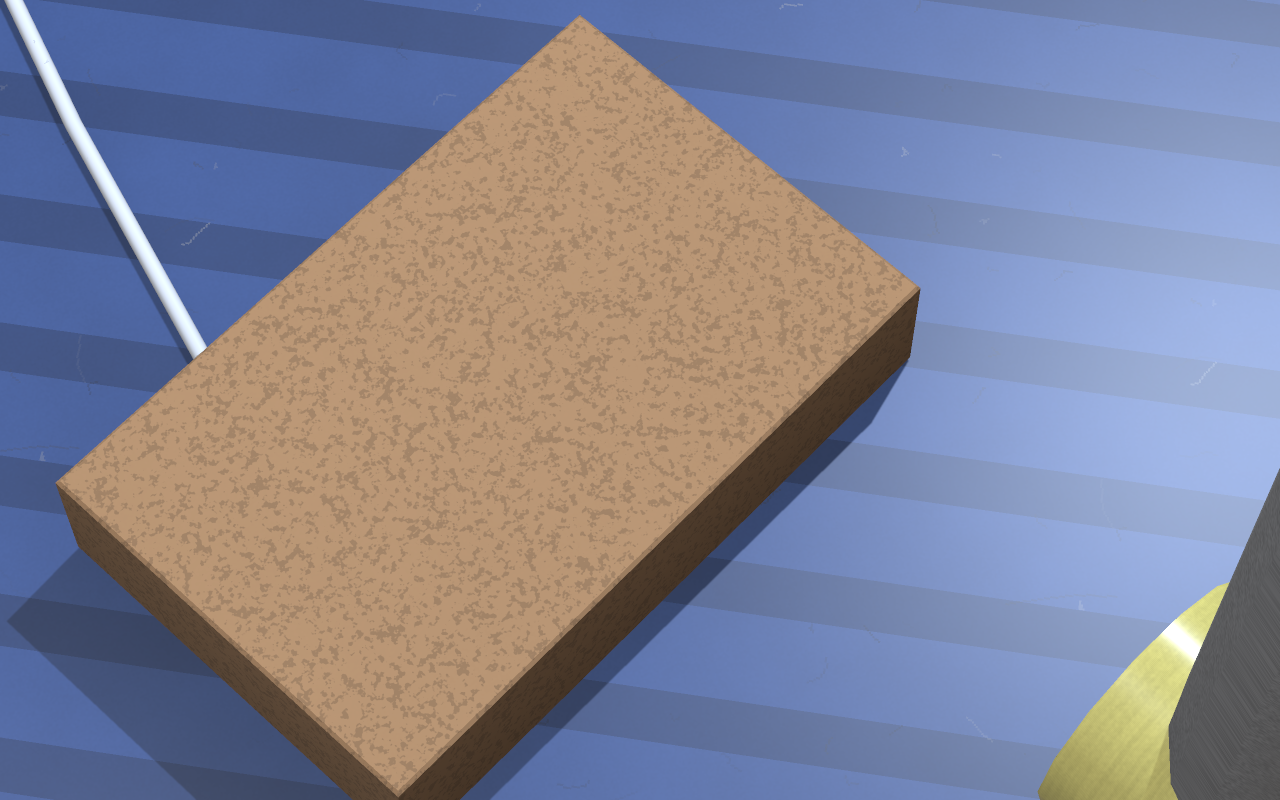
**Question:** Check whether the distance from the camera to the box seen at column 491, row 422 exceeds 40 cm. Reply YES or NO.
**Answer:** YES

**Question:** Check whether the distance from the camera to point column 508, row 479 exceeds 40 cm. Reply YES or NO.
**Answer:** YES

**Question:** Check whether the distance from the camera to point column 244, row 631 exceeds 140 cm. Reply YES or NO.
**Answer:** NO

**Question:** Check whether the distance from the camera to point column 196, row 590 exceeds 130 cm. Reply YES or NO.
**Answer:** NO

